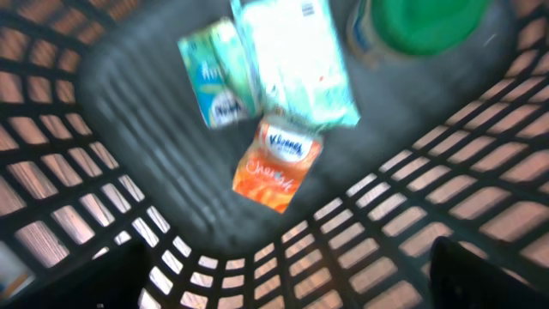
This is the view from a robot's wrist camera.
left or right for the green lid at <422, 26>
right
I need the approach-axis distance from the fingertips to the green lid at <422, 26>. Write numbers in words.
one hundred eighteen millimetres
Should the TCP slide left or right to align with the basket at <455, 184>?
right
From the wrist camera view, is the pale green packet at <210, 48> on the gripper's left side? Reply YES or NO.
YES
